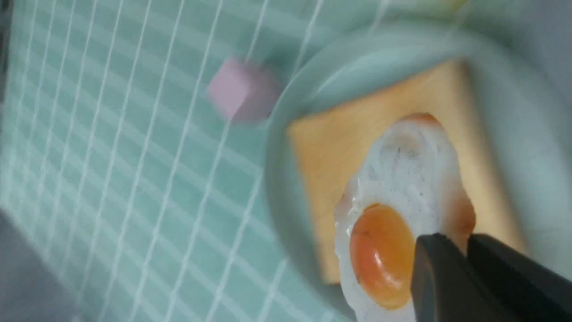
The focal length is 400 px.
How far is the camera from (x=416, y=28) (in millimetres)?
251

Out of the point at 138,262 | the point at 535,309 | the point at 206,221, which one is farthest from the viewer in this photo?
the point at 138,262

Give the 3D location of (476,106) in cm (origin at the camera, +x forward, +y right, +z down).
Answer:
(22.9, 10.2, -3.5)

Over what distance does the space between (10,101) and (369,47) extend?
611 mm

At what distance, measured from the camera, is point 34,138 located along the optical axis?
22.97 inches

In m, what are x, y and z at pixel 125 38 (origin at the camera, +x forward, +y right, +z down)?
(0.444, -0.184, -0.141)

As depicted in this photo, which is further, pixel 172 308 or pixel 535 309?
pixel 172 308

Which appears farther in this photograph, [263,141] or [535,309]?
[263,141]

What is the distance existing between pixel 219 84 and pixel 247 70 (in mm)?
25

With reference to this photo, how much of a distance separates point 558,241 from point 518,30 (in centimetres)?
11.1

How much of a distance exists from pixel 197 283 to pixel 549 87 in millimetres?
317

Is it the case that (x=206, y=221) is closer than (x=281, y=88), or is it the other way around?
(x=281, y=88)

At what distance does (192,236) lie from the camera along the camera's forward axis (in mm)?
382

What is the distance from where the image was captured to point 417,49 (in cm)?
24.2

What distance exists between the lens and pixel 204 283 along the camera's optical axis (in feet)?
1.225

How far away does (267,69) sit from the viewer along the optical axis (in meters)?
0.325

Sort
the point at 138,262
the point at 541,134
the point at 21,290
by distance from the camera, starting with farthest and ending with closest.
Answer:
the point at 21,290
the point at 138,262
the point at 541,134

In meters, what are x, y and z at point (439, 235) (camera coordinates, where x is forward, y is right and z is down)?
(0.106, 0.038, 0.018)

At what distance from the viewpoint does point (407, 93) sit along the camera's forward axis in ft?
0.753

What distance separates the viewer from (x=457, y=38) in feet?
0.754

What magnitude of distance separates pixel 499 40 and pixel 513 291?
0.182m

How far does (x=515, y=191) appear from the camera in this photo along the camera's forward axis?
0.217 m

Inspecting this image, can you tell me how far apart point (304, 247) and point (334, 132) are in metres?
0.092
